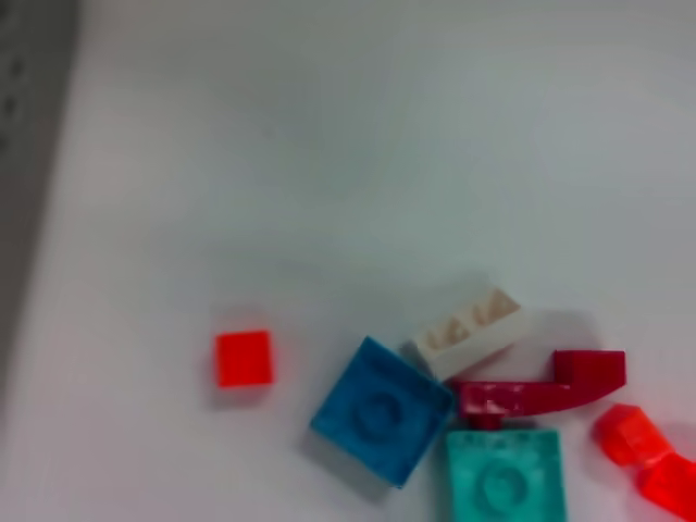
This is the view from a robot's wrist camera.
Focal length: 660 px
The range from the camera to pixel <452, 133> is 20.7 centimeters.
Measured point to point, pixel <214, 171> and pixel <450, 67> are 8.1 centimeters apart.
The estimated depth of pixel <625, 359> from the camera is 18.7 centimeters.
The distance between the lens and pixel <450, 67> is 20.9 centimeters.
